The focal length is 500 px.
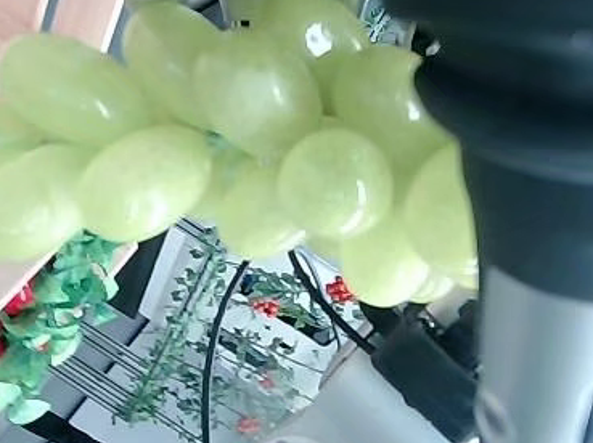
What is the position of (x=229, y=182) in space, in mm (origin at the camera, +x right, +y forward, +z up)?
(-15, 112, 9)

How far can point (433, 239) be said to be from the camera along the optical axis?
0.307ft

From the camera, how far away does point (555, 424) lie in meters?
0.073

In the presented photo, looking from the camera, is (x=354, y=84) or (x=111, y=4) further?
(x=111, y=4)

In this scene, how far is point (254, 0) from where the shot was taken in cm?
12.5

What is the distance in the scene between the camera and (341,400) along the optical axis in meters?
0.193

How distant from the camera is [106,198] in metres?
0.102

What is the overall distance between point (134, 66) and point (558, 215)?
0.095m

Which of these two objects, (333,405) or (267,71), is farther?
(333,405)

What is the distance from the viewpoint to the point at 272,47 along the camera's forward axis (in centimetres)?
10.0

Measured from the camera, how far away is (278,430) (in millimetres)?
221

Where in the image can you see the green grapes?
(211,146)

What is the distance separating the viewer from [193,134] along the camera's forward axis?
11.2cm

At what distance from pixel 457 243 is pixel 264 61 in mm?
50

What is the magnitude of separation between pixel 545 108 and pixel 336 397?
0.537 ft

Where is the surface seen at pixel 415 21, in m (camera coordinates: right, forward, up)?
(0.014, 0.063, 0.024)

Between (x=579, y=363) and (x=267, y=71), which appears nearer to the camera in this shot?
(x=579, y=363)

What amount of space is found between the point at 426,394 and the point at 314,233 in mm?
97
